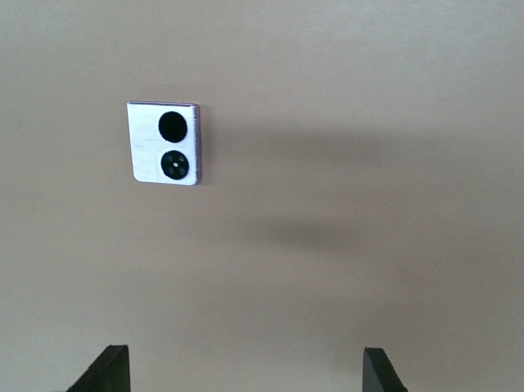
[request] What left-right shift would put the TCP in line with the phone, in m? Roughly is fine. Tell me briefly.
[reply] Close to 0.10 meters left.
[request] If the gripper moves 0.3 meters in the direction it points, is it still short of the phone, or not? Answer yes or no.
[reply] no
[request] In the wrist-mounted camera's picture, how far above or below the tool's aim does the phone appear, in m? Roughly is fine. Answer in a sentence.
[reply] Go 0.11 meters up.
